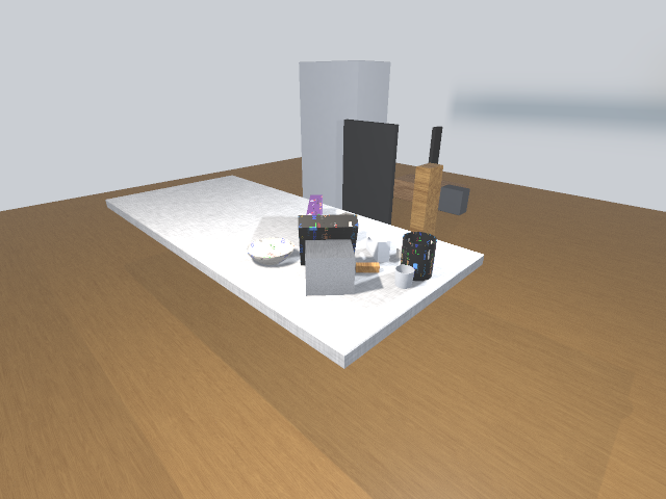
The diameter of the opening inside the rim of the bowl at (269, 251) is 10.8 cm.
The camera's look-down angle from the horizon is 25°.
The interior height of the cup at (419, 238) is 8.0 cm.
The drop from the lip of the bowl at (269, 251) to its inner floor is 2.6 cm.
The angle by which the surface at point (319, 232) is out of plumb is 26°.
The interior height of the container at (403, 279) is 3.4 cm.
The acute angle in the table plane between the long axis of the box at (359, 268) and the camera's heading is 89°.
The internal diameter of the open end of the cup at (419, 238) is 6.8 cm.
